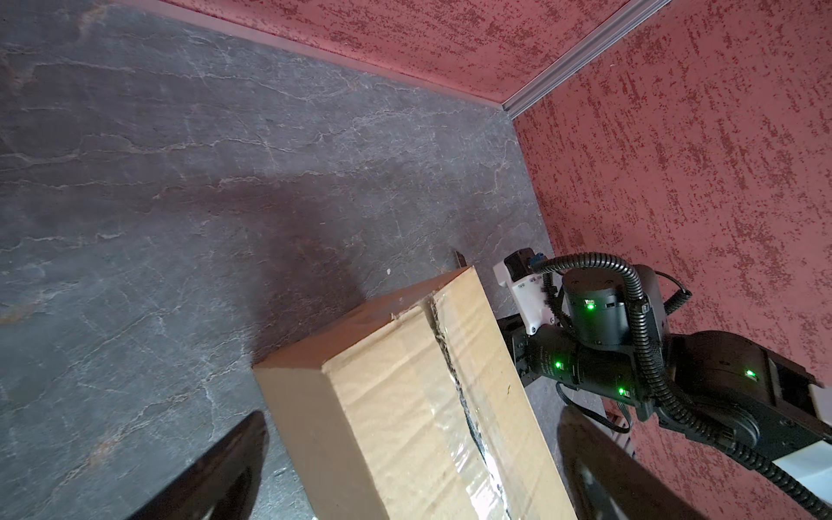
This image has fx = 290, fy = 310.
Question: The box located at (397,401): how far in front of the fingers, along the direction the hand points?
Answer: 45 mm.

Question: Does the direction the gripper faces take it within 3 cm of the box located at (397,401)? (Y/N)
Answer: N.

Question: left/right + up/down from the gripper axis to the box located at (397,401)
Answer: Left: 7 mm / down: 45 mm.

